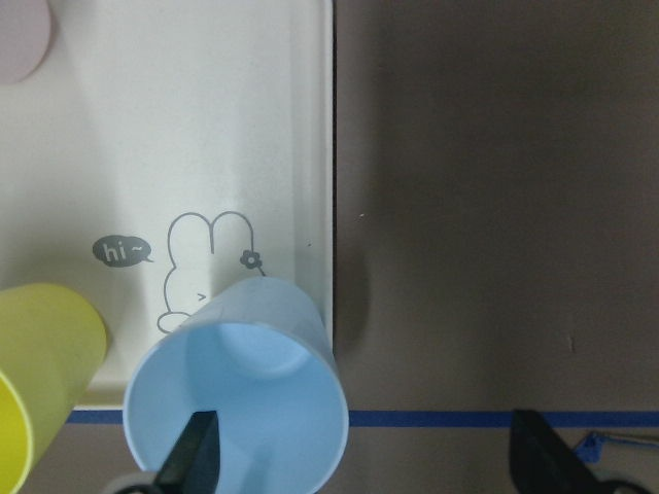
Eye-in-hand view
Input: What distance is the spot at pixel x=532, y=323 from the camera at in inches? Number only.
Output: 9.5
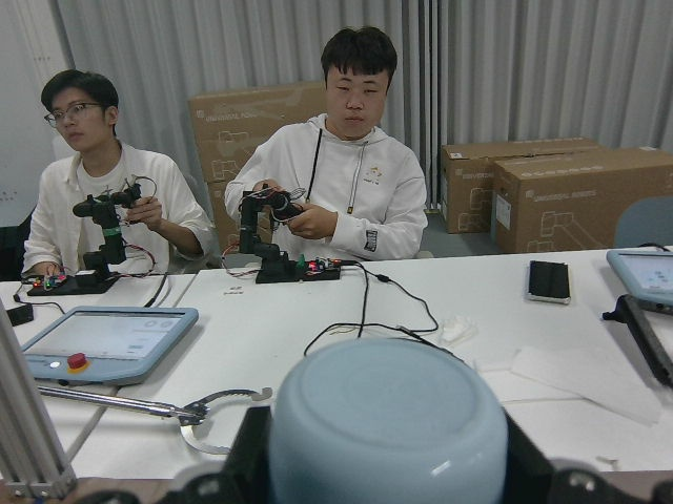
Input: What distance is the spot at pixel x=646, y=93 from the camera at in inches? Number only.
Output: 118.8
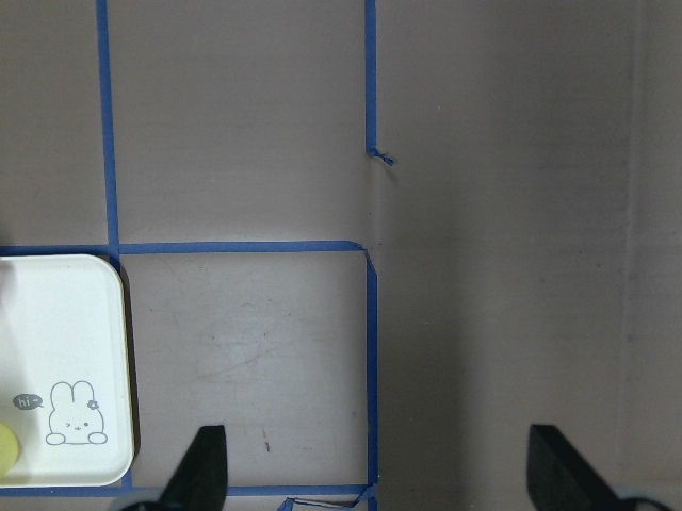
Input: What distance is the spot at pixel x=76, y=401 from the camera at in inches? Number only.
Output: 18.5
